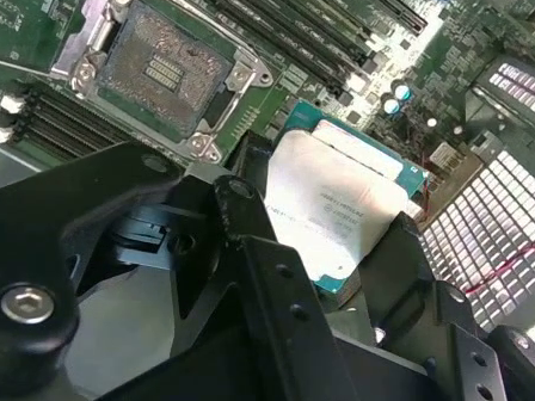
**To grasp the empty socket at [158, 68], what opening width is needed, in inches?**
2.3in

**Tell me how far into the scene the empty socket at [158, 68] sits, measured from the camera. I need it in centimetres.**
25.8cm

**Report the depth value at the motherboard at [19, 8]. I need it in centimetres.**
24.5cm

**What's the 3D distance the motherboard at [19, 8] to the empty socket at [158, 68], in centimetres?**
7.6cm

